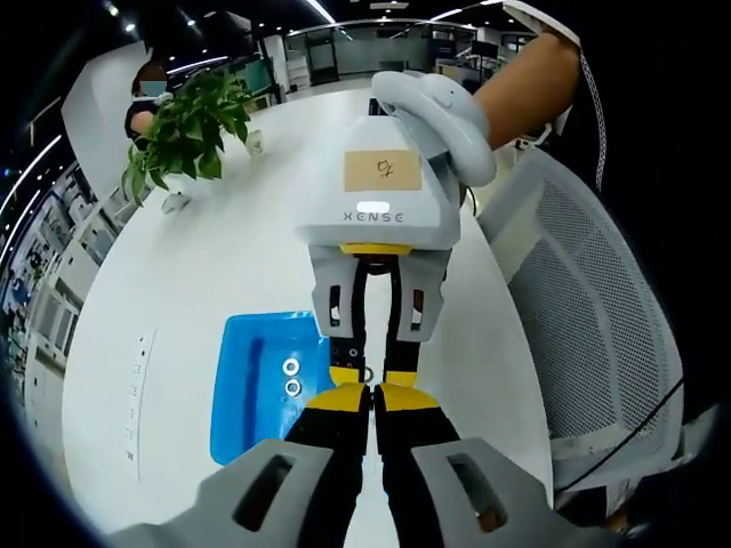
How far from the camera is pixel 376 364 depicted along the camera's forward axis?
0.25 metres

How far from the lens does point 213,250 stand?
0.39 m

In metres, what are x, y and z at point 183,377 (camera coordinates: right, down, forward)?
(-0.264, 0.146, 0.241)

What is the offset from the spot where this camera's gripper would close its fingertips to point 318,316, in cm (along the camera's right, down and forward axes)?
(-3.7, -3.1, 3.5)

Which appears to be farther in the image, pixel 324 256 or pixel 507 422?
pixel 507 422

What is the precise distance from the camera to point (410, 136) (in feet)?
0.24

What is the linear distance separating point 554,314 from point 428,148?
0.31 metres

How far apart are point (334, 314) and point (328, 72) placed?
654.7 centimetres

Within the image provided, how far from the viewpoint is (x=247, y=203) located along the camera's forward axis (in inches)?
18.47

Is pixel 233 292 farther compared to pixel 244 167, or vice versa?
pixel 244 167

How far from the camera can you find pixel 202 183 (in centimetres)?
59.9

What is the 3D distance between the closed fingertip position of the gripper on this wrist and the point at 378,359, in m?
0.14

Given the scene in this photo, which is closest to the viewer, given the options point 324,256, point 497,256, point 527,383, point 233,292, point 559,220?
point 324,256

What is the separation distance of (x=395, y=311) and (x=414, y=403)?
0.235ft

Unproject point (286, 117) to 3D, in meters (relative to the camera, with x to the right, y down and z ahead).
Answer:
(-0.410, -0.771, 0.944)

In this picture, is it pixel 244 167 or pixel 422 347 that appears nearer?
pixel 422 347

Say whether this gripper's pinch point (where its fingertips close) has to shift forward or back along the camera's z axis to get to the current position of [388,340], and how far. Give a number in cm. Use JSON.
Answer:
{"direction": "forward", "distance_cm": 3.2}

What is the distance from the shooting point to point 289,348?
0.26 m

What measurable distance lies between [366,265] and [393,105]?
9.3 cm

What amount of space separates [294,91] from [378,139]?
6.57 meters

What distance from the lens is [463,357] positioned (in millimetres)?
242

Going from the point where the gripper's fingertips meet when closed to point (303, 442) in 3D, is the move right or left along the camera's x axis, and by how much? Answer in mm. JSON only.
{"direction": "left", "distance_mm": 24}

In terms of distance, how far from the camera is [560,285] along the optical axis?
9.81 inches

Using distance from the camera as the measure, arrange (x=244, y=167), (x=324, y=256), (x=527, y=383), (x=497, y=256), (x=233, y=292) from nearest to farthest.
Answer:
(x=324, y=256), (x=527, y=383), (x=233, y=292), (x=497, y=256), (x=244, y=167)

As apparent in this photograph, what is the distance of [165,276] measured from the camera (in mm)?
364

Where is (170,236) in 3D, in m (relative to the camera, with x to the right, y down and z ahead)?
(-0.501, -0.095, 0.447)

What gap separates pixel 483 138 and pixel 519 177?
0.978ft
